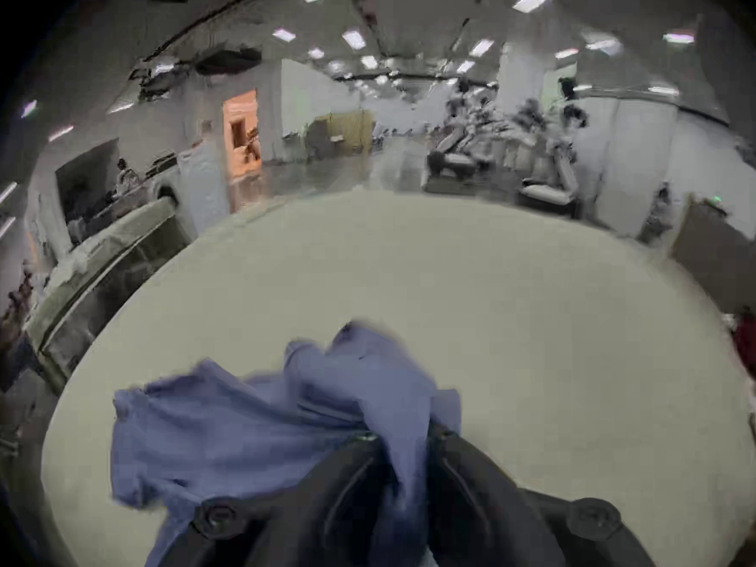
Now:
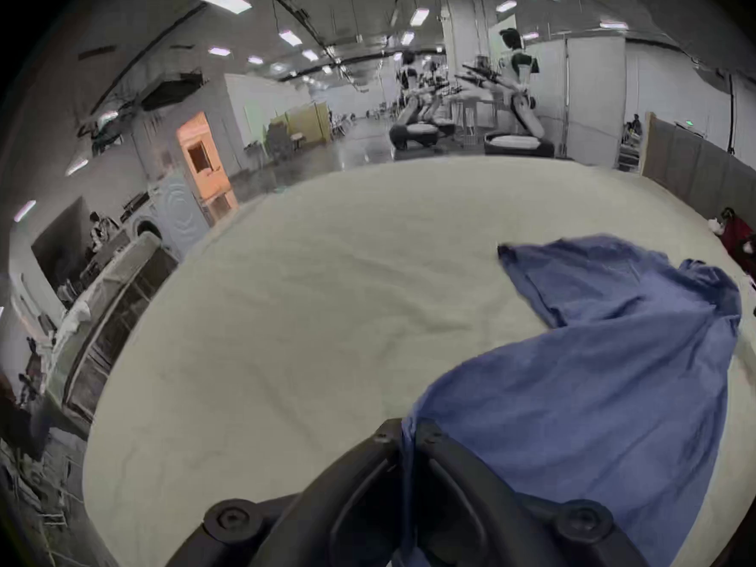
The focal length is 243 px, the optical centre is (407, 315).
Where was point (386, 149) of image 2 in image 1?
[420, 172]
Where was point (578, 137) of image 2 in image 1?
[610, 199]
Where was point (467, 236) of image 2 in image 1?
[506, 313]
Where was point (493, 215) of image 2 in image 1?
[534, 289]
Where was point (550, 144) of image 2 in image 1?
[581, 202]
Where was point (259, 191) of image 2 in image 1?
[287, 185]
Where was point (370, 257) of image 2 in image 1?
[392, 315]
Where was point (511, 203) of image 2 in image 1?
[552, 275]
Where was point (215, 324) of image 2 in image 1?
[198, 345]
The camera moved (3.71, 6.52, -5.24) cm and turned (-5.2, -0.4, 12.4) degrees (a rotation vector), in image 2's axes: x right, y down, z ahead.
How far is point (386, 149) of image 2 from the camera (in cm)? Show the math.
In image 1: (420, 172)
Lens distortion: too large to triangulate
Depth ≈ 338.7 cm
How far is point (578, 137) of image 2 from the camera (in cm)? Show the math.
In image 1: (610, 199)
Lens distortion: too large to triangulate
Depth ≈ 195.8 cm
